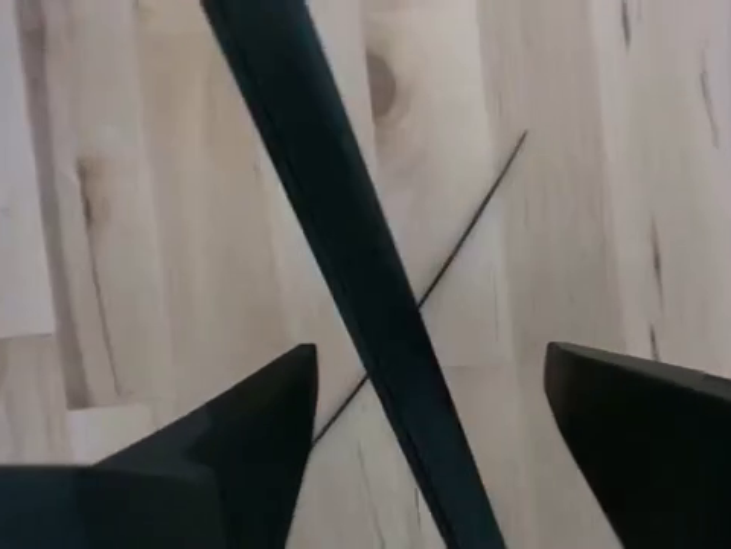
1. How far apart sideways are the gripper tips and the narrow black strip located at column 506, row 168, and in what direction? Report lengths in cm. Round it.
right 4 cm
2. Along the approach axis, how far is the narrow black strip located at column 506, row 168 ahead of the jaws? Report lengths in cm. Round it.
roughly 10 cm
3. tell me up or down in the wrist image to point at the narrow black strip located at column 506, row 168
up
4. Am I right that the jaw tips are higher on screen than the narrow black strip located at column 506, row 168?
no
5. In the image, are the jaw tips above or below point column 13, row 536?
above
